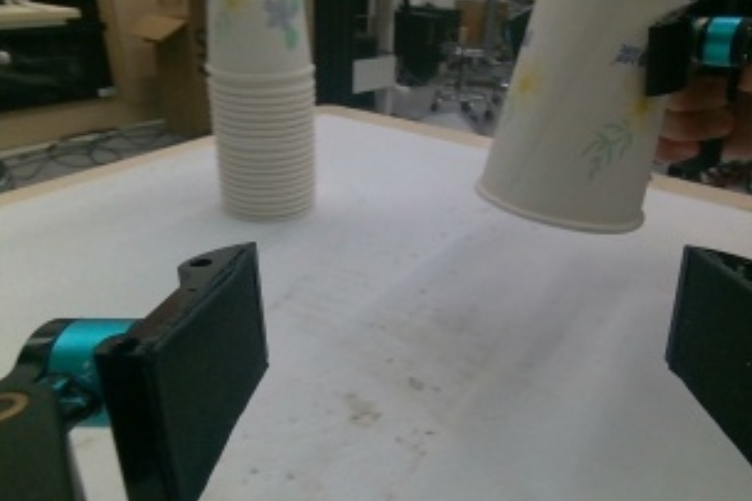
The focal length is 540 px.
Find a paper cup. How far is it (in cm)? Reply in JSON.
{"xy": [565, 176], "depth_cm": 19.3}
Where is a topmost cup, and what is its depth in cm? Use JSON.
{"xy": [257, 11], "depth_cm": 33.0}
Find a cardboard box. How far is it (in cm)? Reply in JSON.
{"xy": [171, 30], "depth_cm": 239.7}
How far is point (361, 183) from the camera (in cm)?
47.4
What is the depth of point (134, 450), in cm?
6.8
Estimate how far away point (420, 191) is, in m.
0.47
